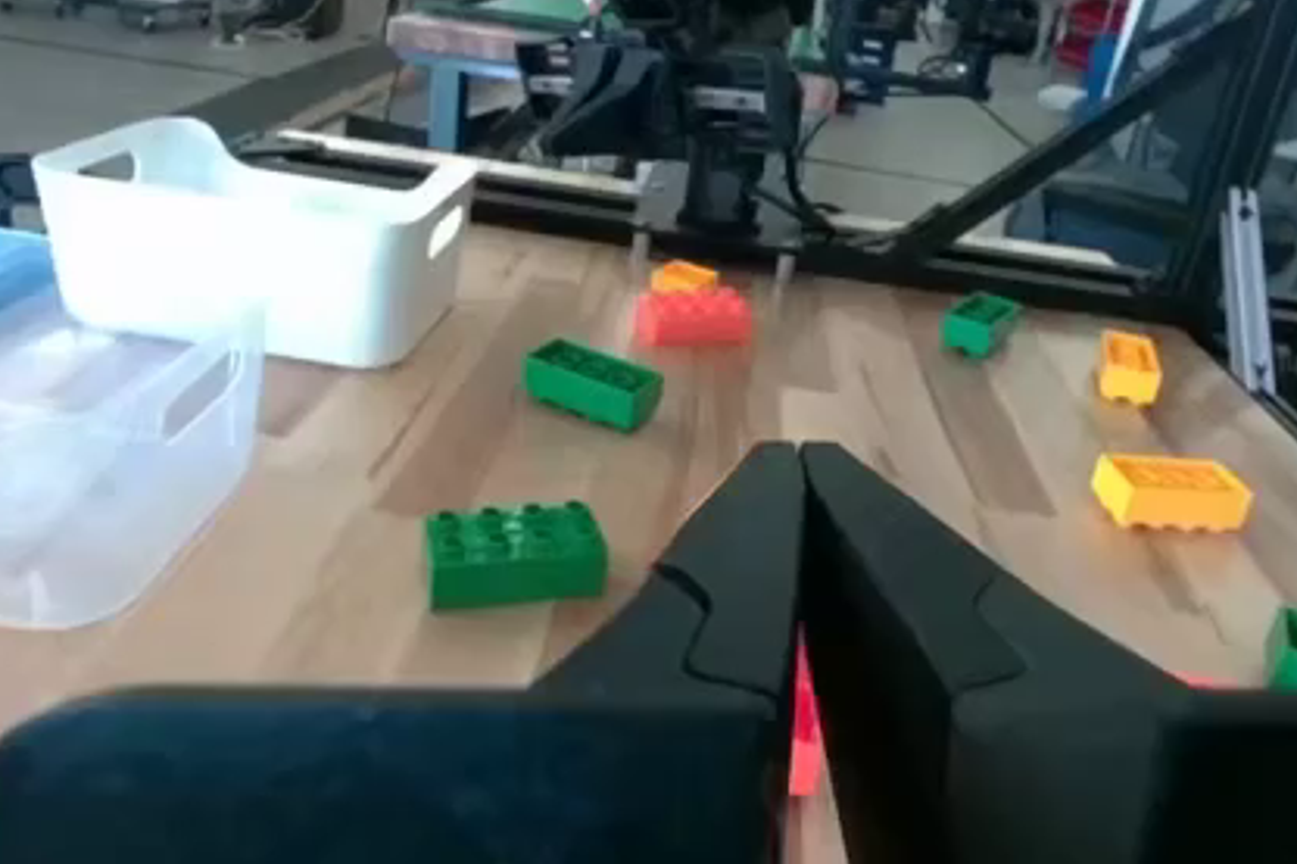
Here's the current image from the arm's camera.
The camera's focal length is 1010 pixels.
### Of the green brick at 515,556 and the orange block at 1183,494, how many sit further left in the photo than the orange block at 1183,494: none or one?
one

### If you push the orange block at 1183,494 toward the centre of the photo, on which side of it are you, left or right?
right

